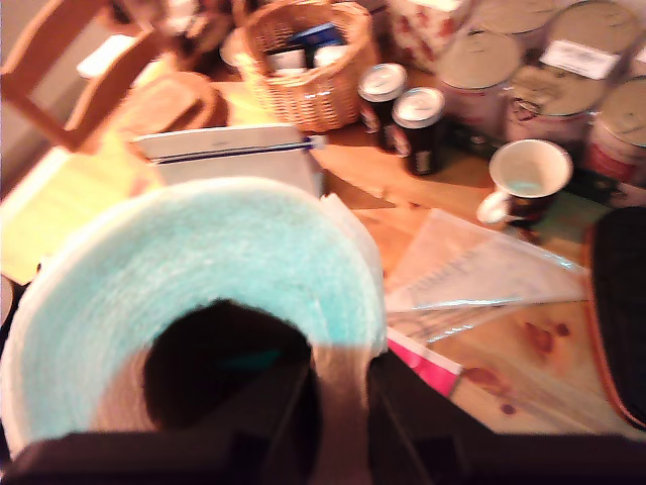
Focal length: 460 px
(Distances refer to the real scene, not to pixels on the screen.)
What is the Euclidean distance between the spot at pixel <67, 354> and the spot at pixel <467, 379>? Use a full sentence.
Measured in 3D, the distance from the spot at pixel <67, 354> to the spot at pixel <467, 379> is 48.7 centimeters.

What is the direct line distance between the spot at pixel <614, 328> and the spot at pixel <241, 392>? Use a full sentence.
The estimated distance from the spot at pixel <241, 392> to the spot at pixel <614, 328> is 49.7 centimeters.

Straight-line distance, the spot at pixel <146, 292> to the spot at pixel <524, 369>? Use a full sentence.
The segment joining the spot at pixel <146, 292> and the spot at pixel <524, 369> has a length of 50.2 centimeters.

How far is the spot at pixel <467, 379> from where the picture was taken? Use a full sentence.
Measured from the camera, the spot at pixel <467, 379> is 51.8 centimeters away.

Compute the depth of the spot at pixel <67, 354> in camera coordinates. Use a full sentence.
The distance between the lens and the spot at pixel <67, 354> is 9.9 centimeters.

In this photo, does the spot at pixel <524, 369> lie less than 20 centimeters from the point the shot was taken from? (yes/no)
No

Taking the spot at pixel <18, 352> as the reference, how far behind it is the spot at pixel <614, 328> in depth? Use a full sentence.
Along the depth axis, the spot at pixel <614, 328> lies beyond the spot at pixel <18, 352> by 37.5 centimeters.

